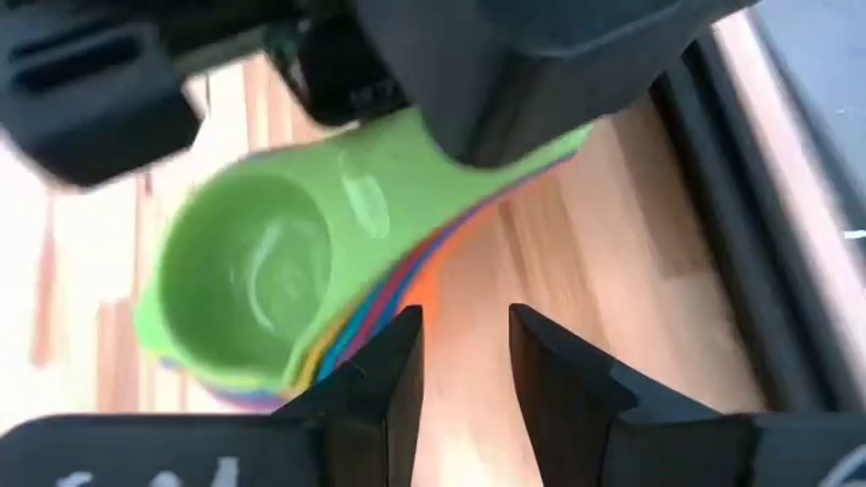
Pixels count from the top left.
**Question:** Gripper vs the green cup @ x=295, y=227 in the camera picture: move up or move down to point straight at it?
**Answer:** up

**Question:** Is the gripper currently to the right of the green cup @ x=295, y=227, so that it must move left? Reply YES or NO.
**Answer:** YES

**Question:** Along the gripper's pointing direction, how far is the fingertip plane from the green cup @ x=295, y=227? Use centimetres. Round it. Don't use digits.
**Answer:** three centimetres

